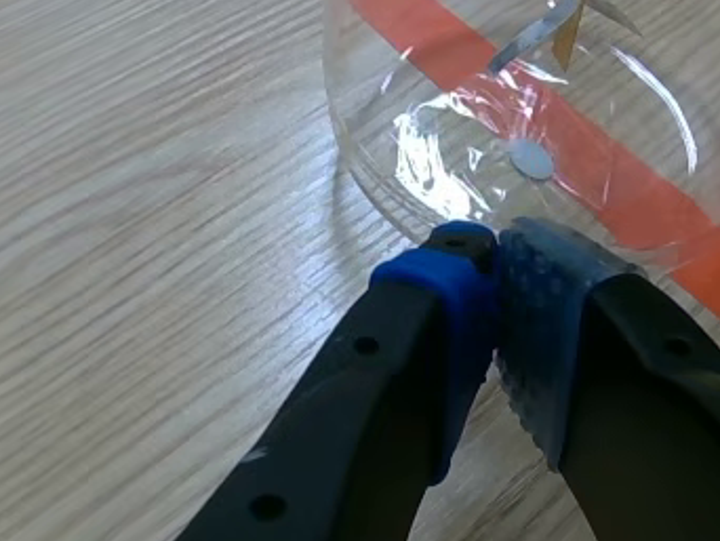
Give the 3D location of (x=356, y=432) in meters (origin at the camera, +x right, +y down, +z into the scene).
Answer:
(0.000, 0.015, 0.078)

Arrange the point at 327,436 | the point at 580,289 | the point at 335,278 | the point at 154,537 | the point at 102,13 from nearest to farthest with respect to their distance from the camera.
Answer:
the point at 327,436 < the point at 580,289 < the point at 154,537 < the point at 335,278 < the point at 102,13

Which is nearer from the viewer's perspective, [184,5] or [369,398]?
[369,398]

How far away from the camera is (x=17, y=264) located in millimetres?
174

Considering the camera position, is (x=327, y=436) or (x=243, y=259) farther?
(x=243, y=259)

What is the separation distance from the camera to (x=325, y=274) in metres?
0.170

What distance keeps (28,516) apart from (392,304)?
0.276 ft

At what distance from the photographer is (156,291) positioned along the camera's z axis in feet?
0.556

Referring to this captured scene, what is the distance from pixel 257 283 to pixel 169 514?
0.047m

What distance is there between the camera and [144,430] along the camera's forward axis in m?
0.155

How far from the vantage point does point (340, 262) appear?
0.172 m

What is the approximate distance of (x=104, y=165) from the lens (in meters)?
0.187

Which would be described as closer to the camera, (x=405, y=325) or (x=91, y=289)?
(x=405, y=325)

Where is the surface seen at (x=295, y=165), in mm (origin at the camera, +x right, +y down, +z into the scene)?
(-14, -23, 185)

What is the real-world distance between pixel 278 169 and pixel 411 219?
0.111ft

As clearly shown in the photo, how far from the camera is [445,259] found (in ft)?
0.368

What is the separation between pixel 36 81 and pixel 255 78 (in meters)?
0.052

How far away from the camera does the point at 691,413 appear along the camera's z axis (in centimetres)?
7.9

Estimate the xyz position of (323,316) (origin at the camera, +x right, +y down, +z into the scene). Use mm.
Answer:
(-7, 9, 165)

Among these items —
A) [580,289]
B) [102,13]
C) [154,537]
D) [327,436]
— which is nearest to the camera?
[327,436]

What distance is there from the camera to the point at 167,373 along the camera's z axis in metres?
0.160

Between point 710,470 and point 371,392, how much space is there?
0.033 m

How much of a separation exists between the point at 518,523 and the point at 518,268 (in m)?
0.052
